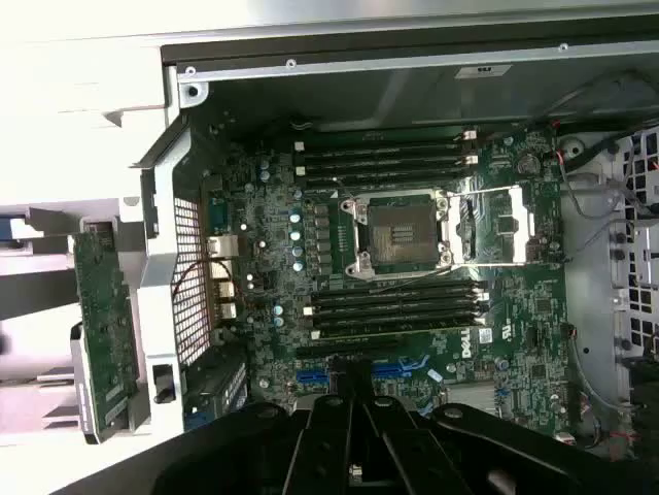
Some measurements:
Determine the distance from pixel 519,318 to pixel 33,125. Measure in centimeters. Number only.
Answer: 47.2
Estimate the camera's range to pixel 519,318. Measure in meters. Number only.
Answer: 0.356
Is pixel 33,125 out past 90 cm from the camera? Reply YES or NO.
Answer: NO.
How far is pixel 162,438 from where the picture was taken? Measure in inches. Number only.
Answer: 8.0
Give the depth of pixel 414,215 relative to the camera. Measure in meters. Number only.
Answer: 0.350
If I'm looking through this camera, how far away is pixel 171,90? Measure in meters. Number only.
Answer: 0.200
